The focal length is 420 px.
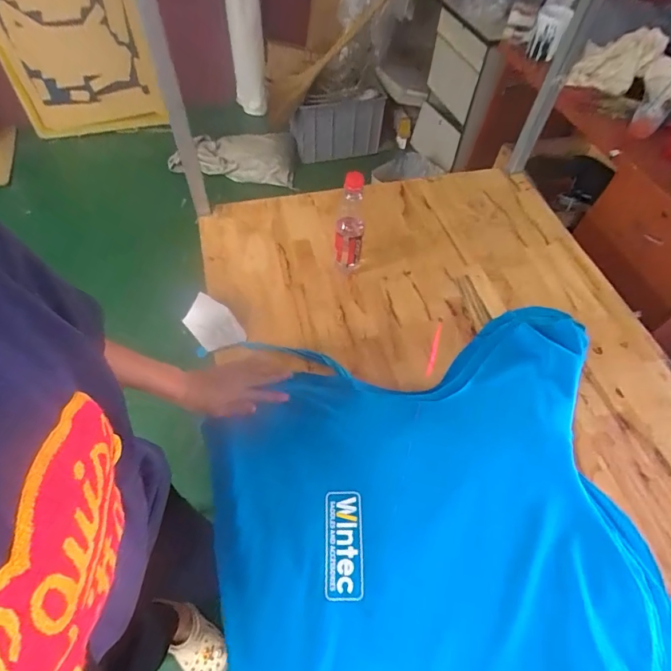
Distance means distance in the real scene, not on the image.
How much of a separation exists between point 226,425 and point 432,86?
2.249m

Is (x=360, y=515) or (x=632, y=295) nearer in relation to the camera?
(x=360, y=515)

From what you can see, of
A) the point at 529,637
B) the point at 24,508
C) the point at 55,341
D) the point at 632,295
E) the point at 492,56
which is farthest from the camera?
the point at 492,56

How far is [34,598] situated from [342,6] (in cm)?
280.6

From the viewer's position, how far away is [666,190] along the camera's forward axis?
4.217 feet

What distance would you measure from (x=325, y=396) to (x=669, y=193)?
1.280 m

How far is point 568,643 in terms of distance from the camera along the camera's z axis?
1.691 ft

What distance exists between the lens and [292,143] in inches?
92.63

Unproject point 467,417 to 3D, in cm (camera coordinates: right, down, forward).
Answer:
(20.7, 12.9, 66.4)

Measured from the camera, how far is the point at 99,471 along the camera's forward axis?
0.993 feet

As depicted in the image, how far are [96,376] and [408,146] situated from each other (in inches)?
100.73

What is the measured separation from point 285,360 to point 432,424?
0.883ft

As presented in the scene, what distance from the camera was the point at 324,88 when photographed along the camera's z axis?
2.028m

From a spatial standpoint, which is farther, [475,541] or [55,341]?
[475,541]

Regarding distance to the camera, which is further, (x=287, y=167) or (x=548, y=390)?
(x=287, y=167)

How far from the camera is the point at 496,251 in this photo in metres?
1.005

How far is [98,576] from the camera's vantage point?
0.310 meters

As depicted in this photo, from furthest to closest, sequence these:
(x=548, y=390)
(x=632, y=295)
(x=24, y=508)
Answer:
(x=632, y=295)
(x=548, y=390)
(x=24, y=508)

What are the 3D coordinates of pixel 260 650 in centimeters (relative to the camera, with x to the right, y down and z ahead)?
(-9.0, 37.8, 50.4)

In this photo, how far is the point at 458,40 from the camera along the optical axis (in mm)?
1881

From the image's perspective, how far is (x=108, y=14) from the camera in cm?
209.4

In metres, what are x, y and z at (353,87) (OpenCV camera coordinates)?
(0.100, -1.408, 2.369)

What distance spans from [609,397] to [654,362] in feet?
0.414
